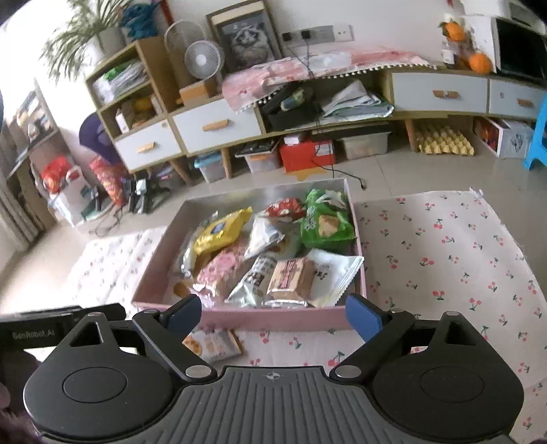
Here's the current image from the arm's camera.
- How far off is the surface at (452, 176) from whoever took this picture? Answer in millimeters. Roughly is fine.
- Its depth is about 791 mm.
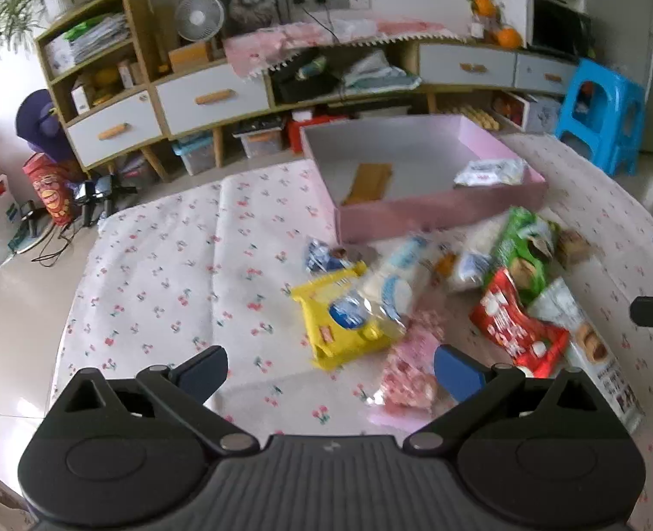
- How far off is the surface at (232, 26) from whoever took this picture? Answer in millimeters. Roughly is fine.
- Its depth is about 812 mm.
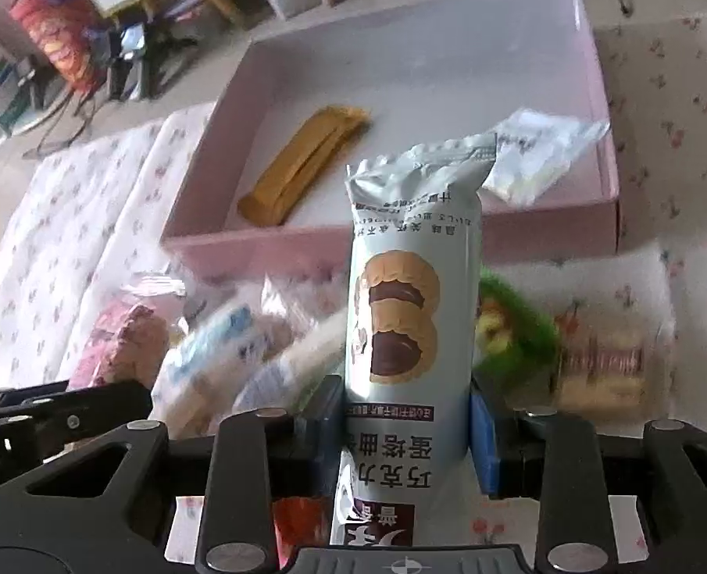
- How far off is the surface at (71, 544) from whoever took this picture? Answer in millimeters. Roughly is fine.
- Its depth is about 58 mm.
